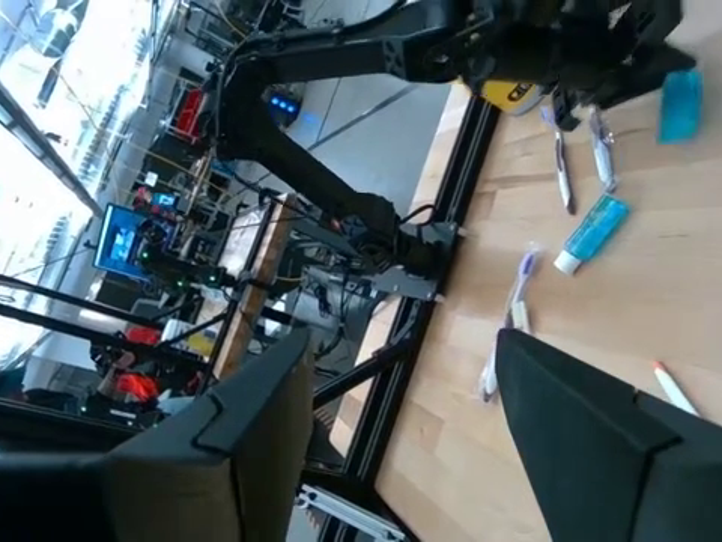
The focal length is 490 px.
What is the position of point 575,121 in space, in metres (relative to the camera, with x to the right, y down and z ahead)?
(0.243, -0.169, 0.547)

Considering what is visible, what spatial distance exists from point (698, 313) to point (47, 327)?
6.385 feet

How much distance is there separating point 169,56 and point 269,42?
5.65 m

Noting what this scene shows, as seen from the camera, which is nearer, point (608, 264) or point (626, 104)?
point (608, 264)

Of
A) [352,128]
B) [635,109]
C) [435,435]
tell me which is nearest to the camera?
[635,109]

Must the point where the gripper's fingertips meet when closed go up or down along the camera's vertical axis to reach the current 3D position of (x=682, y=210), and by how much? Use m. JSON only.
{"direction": "up", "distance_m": 0.073}

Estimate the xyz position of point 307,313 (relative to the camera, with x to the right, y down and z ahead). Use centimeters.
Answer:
(-33.7, 27.1, 310.7)

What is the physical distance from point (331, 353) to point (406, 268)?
175.9 centimetres

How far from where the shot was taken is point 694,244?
0.42 m

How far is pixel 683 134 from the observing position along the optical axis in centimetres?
46.6

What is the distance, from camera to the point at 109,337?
1.82 metres

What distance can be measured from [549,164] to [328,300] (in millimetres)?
2238

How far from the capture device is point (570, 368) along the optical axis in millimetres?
84

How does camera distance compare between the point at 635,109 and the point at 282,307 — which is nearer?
the point at 635,109

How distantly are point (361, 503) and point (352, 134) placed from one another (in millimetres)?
3905

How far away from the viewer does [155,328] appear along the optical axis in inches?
102.08

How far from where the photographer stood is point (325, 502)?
2.173 ft

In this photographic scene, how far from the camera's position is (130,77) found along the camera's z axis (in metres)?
5.14

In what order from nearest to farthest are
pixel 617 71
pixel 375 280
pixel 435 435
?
pixel 617 71 → pixel 435 435 → pixel 375 280

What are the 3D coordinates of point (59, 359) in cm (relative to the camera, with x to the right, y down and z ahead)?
(-294.9, 86.2, 477.3)

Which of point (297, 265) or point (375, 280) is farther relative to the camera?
point (297, 265)

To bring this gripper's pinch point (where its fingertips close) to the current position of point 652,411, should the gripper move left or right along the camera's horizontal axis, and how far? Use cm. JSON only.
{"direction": "right", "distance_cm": 3.0}

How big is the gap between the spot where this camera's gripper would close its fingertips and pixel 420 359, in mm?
631

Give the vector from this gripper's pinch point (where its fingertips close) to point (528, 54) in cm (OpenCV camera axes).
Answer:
(14.5, -21.9, 34.0)

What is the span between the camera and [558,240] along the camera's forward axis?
56.5 centimetres

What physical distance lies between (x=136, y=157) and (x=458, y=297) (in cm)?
538.8

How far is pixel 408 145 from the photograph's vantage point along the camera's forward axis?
10.363 ft
